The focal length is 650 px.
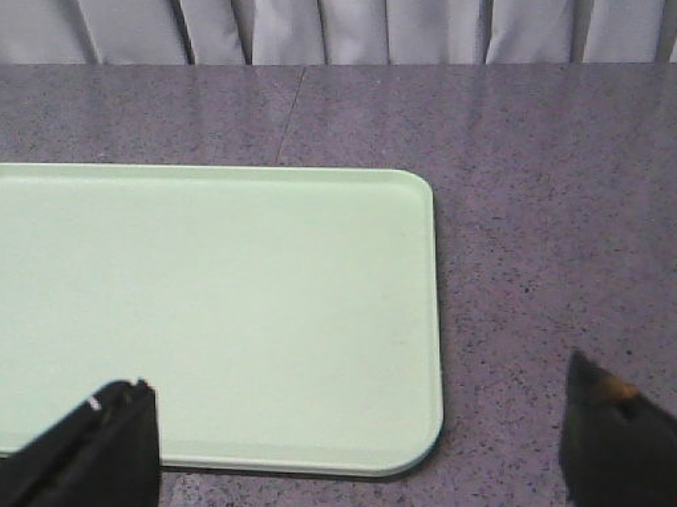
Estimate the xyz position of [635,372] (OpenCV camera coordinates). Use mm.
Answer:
(162, 65, 360)

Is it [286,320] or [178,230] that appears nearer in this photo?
[286,320]

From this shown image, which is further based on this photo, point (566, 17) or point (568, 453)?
point (566, 17)

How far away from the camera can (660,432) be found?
0.088 m

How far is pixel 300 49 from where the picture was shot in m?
0.712

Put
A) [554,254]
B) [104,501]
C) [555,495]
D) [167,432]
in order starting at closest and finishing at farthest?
[104,501] < [555,495] < [167,432] < [554,254]

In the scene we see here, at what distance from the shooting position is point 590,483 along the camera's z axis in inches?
4.10

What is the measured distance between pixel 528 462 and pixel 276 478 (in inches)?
4.80

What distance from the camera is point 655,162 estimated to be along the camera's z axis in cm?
52.7

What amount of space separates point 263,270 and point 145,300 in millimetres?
77

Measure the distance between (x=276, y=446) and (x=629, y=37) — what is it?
567mm

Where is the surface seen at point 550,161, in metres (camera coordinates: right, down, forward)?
(0.174, -0.076, 0.537)

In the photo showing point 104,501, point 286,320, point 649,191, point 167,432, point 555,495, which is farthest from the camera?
point 649,191

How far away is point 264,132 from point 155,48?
8.60 inches

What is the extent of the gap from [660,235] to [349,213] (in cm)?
21.7

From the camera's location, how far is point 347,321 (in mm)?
395

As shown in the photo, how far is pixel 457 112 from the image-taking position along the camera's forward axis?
612mm

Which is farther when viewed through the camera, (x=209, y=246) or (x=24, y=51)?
(x=24, y=51)

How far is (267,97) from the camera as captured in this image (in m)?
0.655

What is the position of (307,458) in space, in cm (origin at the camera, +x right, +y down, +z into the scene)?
(-1.5, 10.0, 32.2)

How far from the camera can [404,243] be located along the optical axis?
452 millimetres

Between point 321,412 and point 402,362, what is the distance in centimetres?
5.6

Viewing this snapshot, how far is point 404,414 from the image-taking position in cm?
34.1
